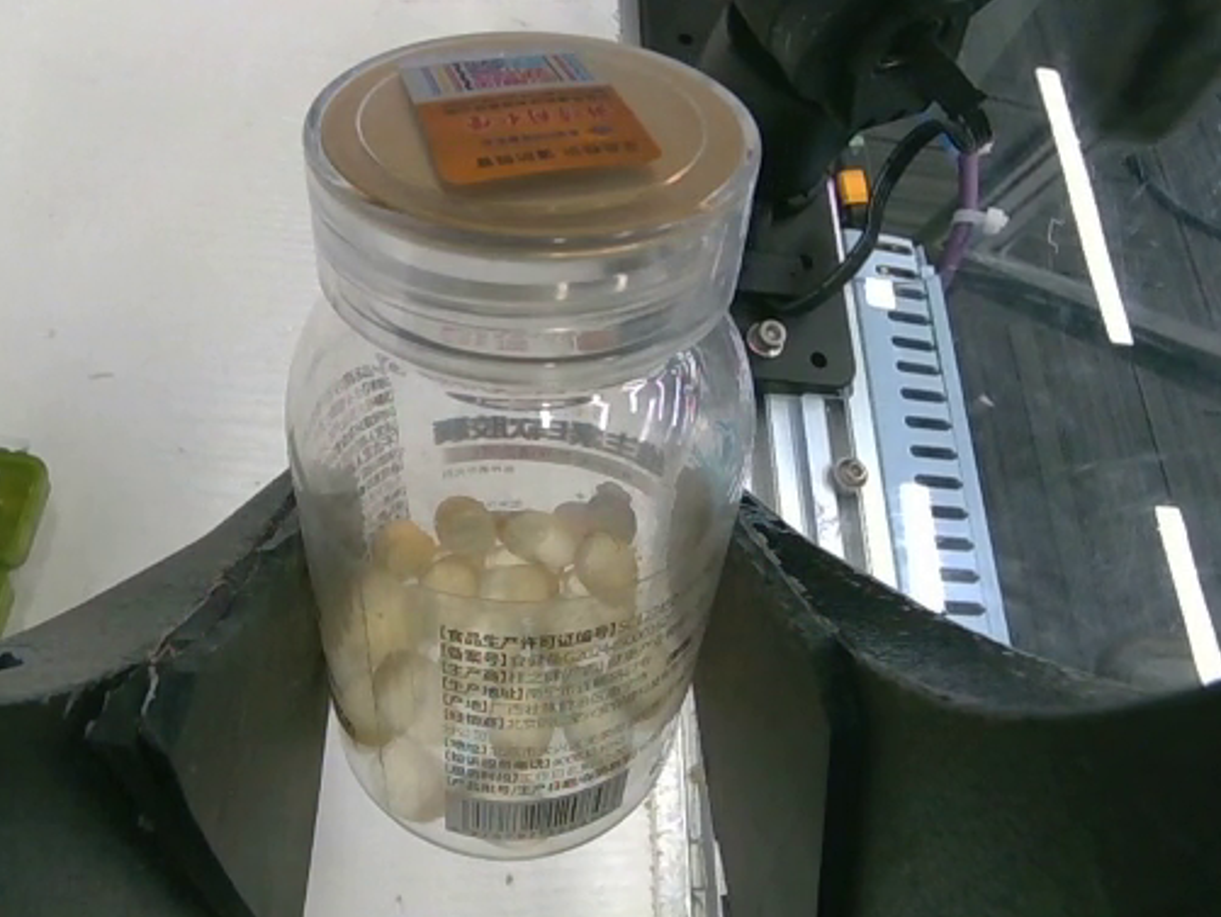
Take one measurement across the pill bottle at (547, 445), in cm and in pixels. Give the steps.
Physical size ~ 4.8 cm
Edge pixels: (289, 441), (746, 449)
Size in the image = sqrt((746 - 289)**2 + (449 - 441)**2) = 457 px
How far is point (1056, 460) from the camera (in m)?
0.344
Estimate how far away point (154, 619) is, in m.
0.085
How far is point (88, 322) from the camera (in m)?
0.289
